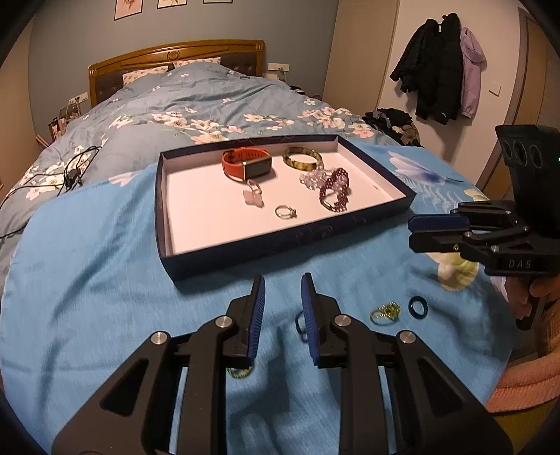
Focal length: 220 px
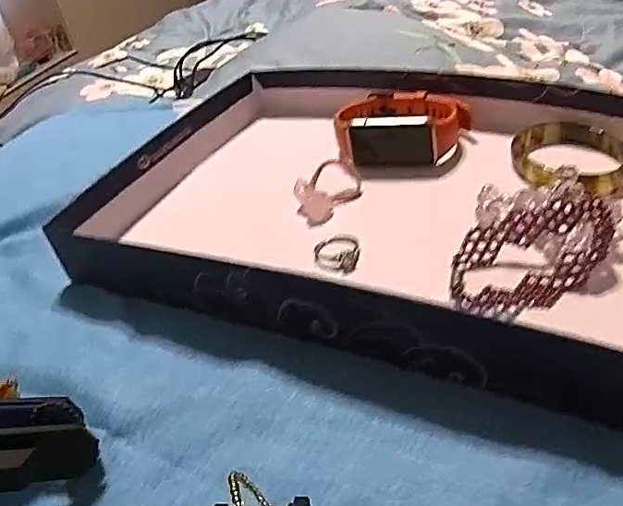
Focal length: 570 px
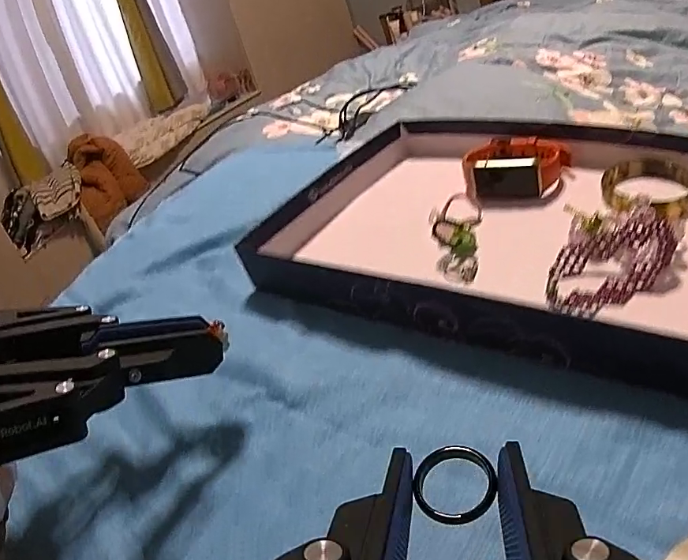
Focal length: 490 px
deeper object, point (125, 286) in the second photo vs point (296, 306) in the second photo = point (125, 286) in the second photo
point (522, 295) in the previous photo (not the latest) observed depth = 0.19 metres
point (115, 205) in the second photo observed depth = 0.28 metres
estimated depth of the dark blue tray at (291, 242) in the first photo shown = 0.18 metres
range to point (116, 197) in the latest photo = 1.92 metres
